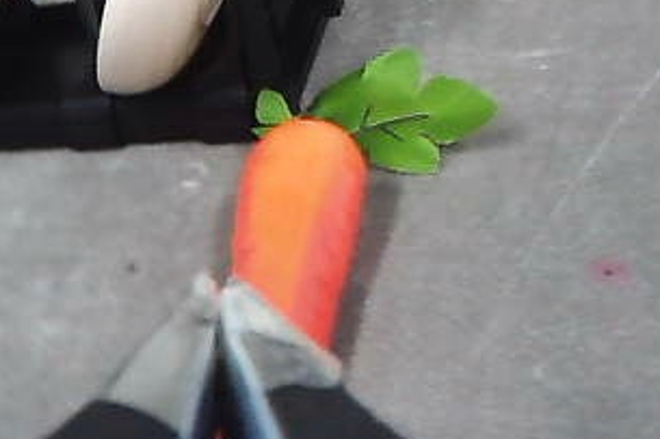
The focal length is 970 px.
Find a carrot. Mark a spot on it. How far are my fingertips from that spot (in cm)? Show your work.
Where the fingertips would meet: pixel (219, 310), depth: about 13.4 cm
Carrot: pixel (301, 219), depth: about 30.0 cm
Forward = object depth - fingertip depth = 30.0 - 13.4 = 16.6 cm
Right of the fingertips: about 2.5 cm
Down from the fingertips: about 0.4 cm
Distance = sqrt(forward^2 + right^2 + down^2) = sqrt(16.6^2 + 2.5^2 + 0.4^2) = 16.8 cm
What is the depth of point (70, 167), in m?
0.418
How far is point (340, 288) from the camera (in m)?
0.297
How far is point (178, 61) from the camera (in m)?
0.377
